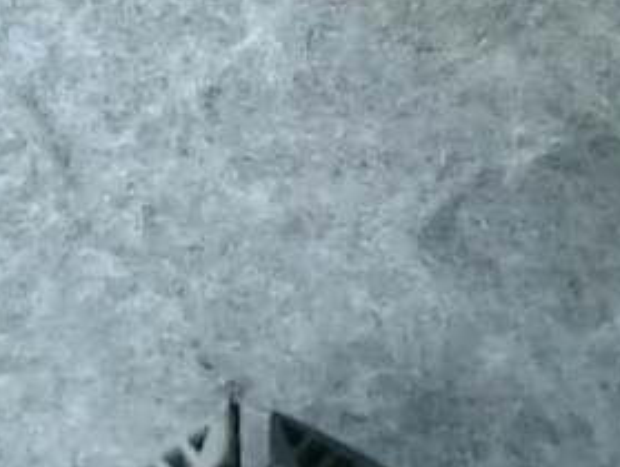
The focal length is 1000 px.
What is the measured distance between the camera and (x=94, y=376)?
5.94 inches

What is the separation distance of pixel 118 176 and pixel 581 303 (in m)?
0.074

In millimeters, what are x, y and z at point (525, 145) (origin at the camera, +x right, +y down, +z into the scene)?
(34, -14, 155)

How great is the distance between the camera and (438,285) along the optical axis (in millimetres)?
151

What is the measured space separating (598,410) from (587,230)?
2.7 cm

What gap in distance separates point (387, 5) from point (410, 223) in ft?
0.121

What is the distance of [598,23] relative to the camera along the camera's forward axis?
0.160 metres

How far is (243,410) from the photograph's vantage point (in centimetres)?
14.7

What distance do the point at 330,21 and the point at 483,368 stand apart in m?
0.061

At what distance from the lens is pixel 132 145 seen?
161mm

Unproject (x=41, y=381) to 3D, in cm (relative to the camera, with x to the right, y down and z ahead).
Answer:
(-4.0, 2.2, 15.1)

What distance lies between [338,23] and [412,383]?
2.34 inches

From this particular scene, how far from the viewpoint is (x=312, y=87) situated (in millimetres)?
161

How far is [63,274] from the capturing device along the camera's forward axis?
156 millimetres

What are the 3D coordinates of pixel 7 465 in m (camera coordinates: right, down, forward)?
(-0.044, 0.034, 0.148)

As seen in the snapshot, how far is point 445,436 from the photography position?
0.474ft

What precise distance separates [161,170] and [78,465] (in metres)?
0.047

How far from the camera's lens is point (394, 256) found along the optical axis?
15.2 centimetres
